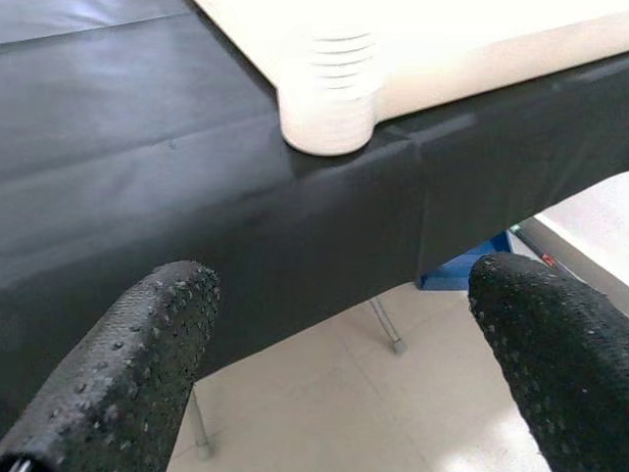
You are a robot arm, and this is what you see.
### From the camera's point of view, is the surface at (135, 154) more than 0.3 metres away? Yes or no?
no

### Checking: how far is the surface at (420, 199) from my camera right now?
~0.244 metres

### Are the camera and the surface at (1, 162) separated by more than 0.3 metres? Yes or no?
no

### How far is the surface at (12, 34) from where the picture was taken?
~0.317 metres

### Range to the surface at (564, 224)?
~1.054 metres

